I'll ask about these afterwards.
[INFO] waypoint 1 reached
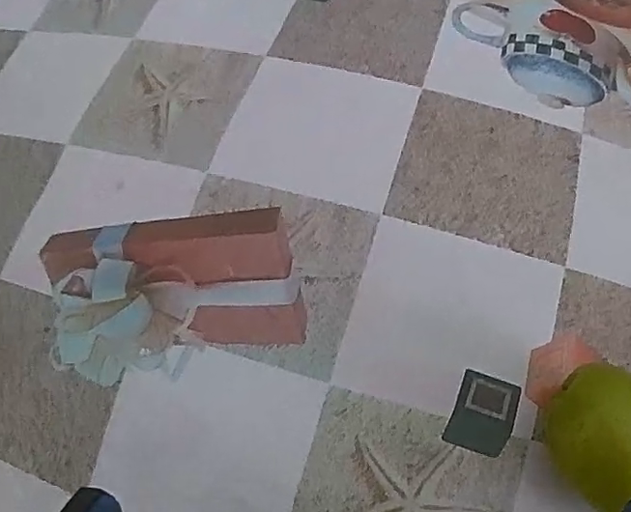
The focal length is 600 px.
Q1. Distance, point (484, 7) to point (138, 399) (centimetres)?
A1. approx. 22.0 cm

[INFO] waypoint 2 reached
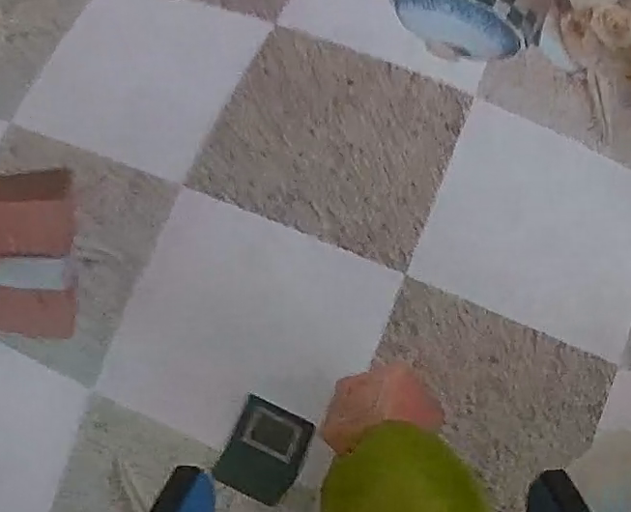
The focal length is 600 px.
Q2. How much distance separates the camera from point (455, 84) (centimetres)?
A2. approx. 17.5 cm

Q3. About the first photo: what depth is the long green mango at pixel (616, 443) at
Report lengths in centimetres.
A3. approx. 14.1 cm

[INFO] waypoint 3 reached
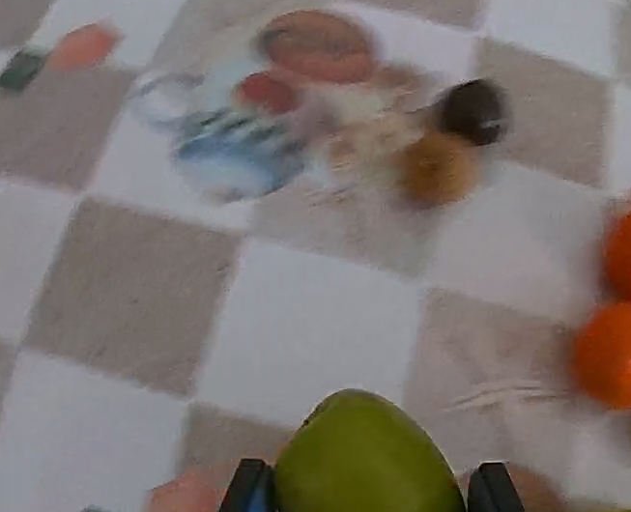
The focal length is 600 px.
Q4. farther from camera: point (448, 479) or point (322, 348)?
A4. point (322, 348)

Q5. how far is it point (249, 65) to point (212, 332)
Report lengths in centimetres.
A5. approx. 11.5 cm

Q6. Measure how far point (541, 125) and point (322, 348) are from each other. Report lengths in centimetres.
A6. approx. 13.4 cm

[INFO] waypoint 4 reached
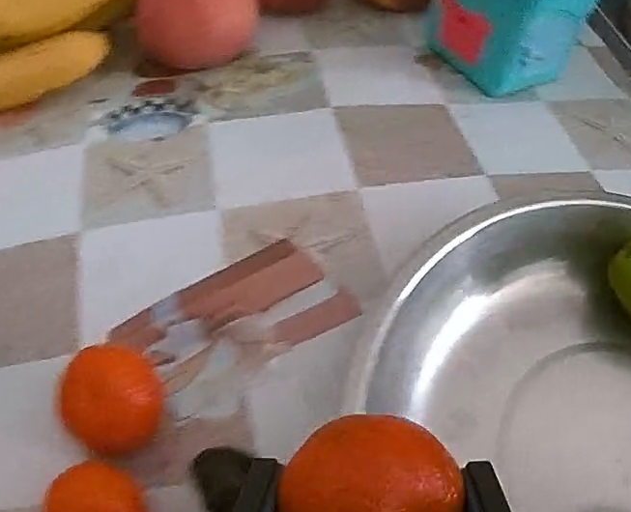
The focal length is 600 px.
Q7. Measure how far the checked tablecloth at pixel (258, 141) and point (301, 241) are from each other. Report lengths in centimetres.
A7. approx. 6.9 cm

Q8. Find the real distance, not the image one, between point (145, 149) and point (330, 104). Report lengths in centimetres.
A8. approx. 10.3 cm

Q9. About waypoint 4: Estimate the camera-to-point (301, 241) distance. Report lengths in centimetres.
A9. approx. 26.6 cm

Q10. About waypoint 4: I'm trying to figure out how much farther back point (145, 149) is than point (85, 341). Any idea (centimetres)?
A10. approx. 6.4 cm

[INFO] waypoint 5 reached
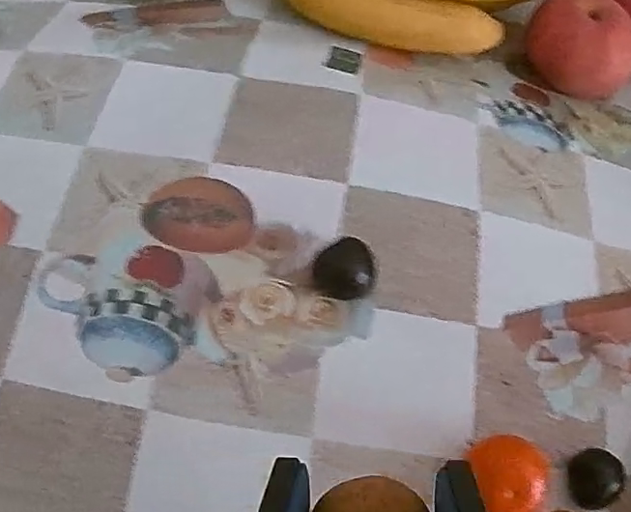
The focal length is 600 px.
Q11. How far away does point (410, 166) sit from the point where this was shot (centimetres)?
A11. approx. 29.8 cm

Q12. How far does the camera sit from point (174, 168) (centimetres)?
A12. approx. 28.3 cm

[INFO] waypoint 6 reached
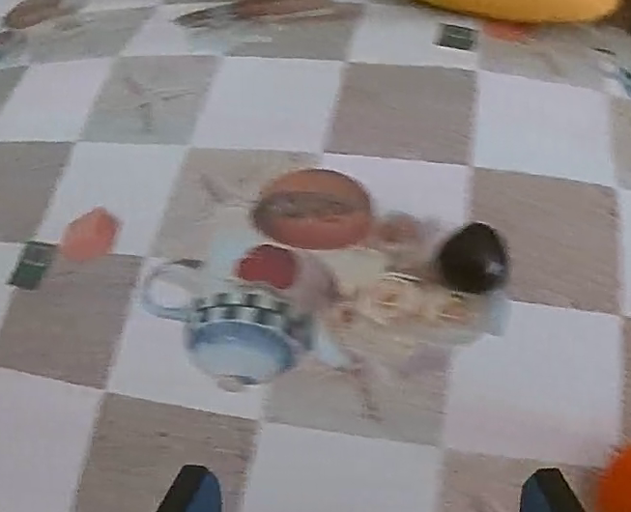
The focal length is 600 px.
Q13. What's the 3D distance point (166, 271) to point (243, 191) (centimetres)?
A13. approx. 5.0 cm

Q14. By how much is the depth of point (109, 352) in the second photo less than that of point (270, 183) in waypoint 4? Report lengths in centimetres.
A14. 13.2 cm

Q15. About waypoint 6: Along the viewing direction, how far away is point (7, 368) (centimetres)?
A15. approx. 23.7 cm

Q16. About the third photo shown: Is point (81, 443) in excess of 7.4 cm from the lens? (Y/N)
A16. Y

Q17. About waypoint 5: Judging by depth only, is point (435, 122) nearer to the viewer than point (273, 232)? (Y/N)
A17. N

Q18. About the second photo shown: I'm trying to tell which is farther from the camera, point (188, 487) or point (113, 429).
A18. point (113, 429)

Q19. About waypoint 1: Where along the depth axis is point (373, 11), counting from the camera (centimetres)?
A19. approx. 25.1 cm

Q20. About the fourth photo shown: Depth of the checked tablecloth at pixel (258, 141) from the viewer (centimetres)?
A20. approx. 30.3 cm

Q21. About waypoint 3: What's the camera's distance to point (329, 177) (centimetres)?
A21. approx. 22.4 cm

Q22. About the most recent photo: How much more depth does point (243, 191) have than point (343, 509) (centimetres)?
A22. approx. 7.4 cm

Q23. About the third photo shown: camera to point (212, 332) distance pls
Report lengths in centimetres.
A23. approx. 19.9 cm

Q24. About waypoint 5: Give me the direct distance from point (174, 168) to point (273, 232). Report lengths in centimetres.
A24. approx. 6.1 cm

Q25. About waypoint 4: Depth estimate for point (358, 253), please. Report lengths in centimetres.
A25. approx. 26.2 cm

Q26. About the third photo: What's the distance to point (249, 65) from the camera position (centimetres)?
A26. approx. 24.2 cm

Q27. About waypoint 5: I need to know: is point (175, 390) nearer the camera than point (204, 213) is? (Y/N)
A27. Y

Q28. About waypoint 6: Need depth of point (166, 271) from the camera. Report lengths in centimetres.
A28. approx. 25.0 cm

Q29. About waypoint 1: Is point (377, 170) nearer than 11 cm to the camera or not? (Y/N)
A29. N

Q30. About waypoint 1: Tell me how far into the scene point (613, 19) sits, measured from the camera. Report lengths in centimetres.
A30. approx. 24.5 cm

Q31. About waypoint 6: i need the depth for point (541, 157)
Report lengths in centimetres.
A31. approx. 25.4 cm

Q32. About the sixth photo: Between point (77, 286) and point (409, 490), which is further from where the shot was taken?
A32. point (77, 286)

